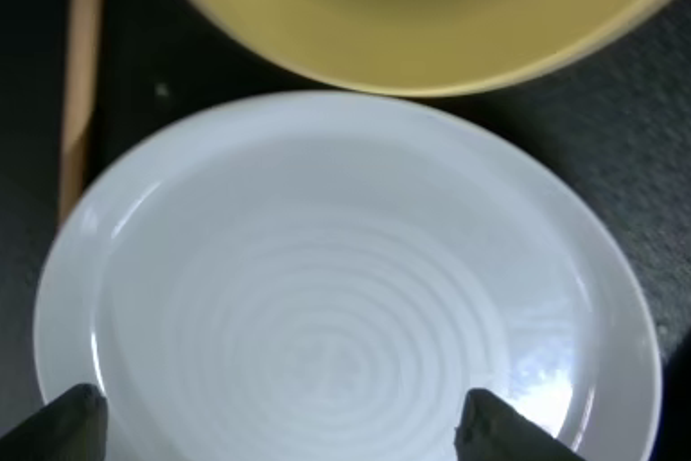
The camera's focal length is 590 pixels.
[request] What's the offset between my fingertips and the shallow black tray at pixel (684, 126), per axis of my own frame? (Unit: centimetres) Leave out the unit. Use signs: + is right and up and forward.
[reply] [10.6, 2.7, 7.4]
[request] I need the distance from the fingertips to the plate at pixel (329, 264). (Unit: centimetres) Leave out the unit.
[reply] 8.9
